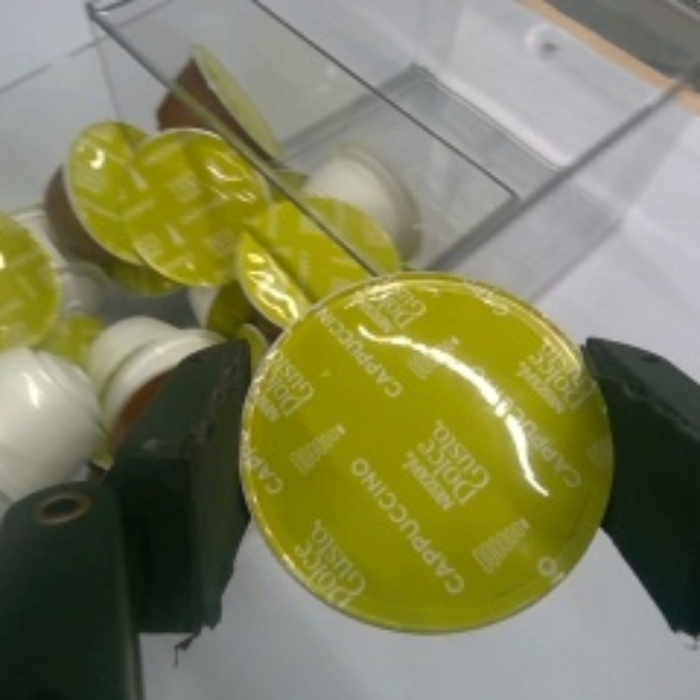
Determine whether the yellow-green foil lid at 427,430 is wider than 10 cm.
=> No
Estimate the camera's range to the yellow-green foil lid at 427,430. Answer in centimeters. Digits only.
=> 8.9
